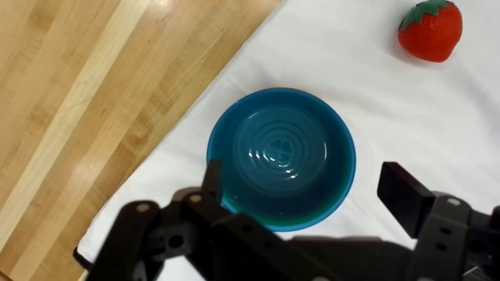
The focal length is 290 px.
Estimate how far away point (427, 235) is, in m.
0.088
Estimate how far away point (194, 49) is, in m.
0.298
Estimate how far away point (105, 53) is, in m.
0.312
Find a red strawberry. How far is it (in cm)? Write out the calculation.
Location: (433, 35)
Endpoints: (406, 13), (456, 44)
Apparent size = sqrt((456 - 406)^2 + (44 - 13)^2) = 59 px
Physical size ≈ 4.7 cm
Depth = focal length * physical size / apparent size = 290 * 4.7 / 59 = 23.1 cm
